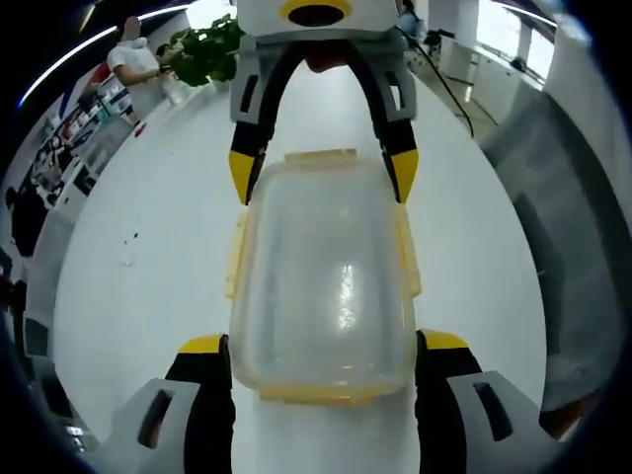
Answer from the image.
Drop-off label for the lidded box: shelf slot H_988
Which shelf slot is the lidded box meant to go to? The lidded box is meant to go to shelf slot H_988.
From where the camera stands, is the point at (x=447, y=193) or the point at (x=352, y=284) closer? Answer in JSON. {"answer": "point at (x=352, y=284)"}
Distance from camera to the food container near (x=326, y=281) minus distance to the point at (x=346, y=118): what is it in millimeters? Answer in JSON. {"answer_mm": -145}
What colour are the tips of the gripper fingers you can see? The tips of the gripper fingers are yellow.
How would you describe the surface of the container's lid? Smooth, cloudy and slightly shiny
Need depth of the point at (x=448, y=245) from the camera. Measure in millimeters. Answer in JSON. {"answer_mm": 193}
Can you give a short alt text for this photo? Wide-angle view of two grippers around a clear-lidded container on a table in an office-like room.
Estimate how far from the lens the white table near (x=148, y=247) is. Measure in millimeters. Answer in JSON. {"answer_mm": 237}
